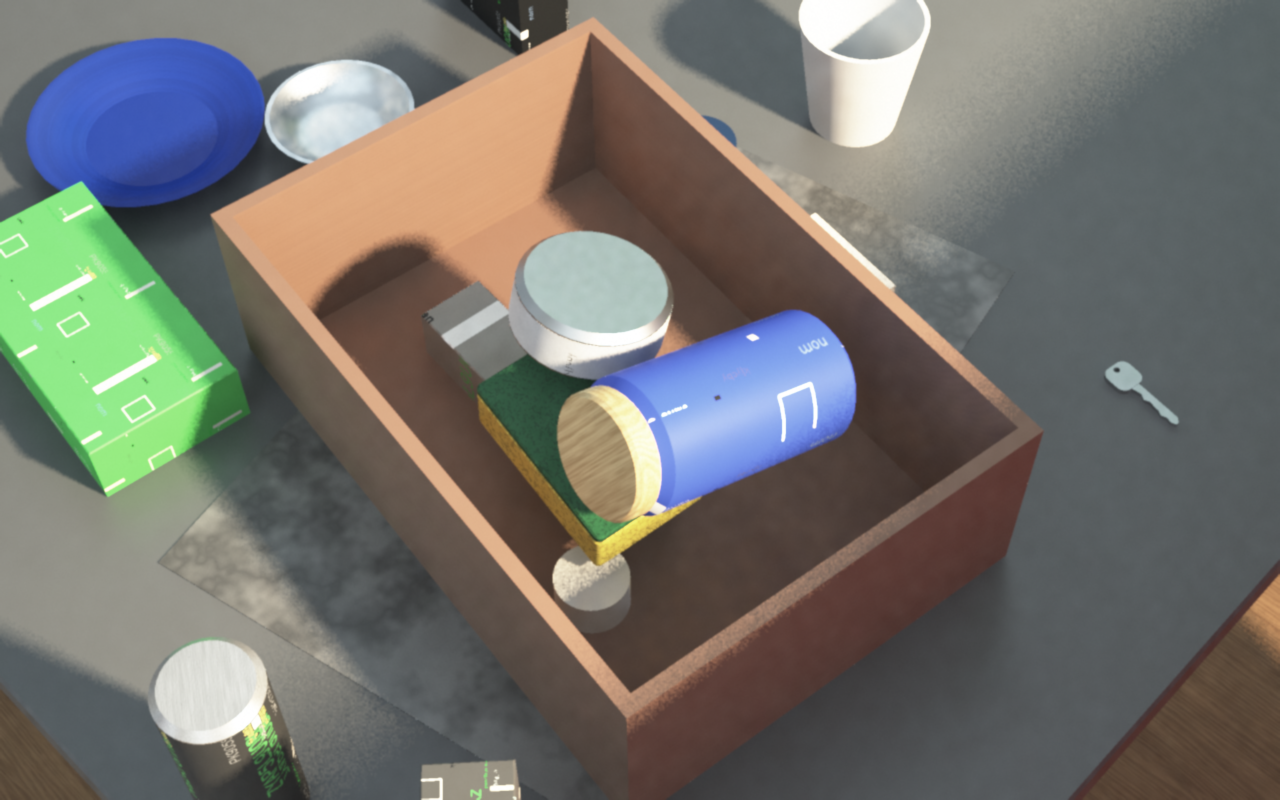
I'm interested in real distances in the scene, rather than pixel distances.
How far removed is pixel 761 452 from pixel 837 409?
5.2cm

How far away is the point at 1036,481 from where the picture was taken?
102.8 cm

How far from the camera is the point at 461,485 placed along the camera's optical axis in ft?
3.361

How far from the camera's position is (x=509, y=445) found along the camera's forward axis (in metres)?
0.966

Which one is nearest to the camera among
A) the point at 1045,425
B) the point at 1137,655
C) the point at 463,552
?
the point at 463,552

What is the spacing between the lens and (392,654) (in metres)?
0.965

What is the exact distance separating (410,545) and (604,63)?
0.312 m

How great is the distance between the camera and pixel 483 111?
1062 millimetres

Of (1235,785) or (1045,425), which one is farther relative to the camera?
(1235,785)

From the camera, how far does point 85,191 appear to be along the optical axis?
110.6 centimetres

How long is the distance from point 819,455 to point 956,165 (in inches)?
9.91

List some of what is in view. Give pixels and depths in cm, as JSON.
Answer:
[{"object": "key", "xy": [1132, 384], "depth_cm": 106.4}, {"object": "jar", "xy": [705, 416], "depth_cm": 87.1}]

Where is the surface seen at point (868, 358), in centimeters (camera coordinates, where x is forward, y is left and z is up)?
(99.5, -12.6, 2.3)

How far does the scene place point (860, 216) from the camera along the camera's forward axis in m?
1.146

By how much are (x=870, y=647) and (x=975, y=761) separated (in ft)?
0.262

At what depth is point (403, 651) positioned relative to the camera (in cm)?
96.6

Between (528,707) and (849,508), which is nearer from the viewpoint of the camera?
(528,707)

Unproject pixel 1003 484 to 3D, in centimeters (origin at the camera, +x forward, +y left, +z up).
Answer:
(91.8, -18.4, -4.3)
